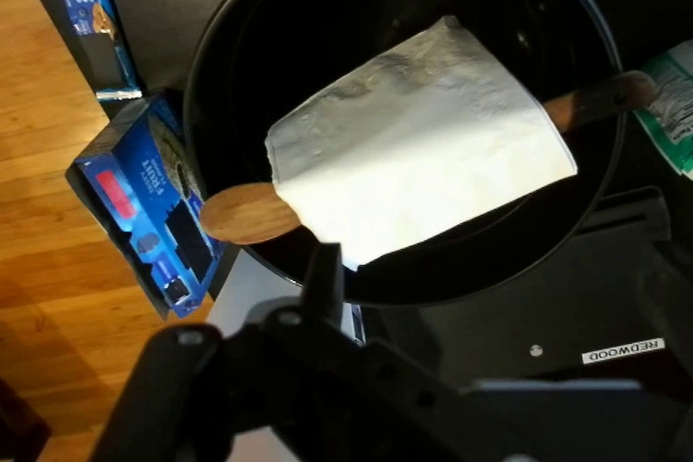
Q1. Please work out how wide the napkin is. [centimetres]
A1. 16 centimeters

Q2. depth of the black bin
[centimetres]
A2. 41 centimeters

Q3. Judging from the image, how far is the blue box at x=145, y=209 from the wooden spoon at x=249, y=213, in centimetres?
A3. 23 centimeters

